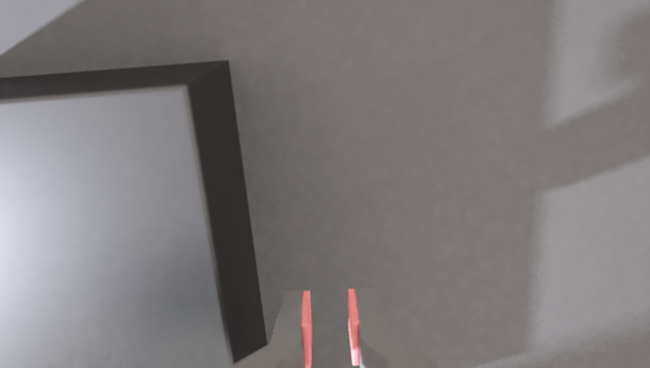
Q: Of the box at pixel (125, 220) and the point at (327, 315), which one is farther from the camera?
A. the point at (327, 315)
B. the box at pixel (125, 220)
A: A. the point at (327, 315)
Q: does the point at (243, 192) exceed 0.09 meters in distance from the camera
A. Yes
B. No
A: A. Yes
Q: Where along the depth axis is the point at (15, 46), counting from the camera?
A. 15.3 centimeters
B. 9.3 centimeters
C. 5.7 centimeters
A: A. 15.3 centimeters
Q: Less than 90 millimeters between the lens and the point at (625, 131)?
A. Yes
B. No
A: B. No
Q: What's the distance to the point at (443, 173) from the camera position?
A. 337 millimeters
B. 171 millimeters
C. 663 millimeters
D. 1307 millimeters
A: B. 171 millimeters
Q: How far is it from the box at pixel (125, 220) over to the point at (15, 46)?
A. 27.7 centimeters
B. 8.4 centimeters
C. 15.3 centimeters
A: B. 8.4 centimeters
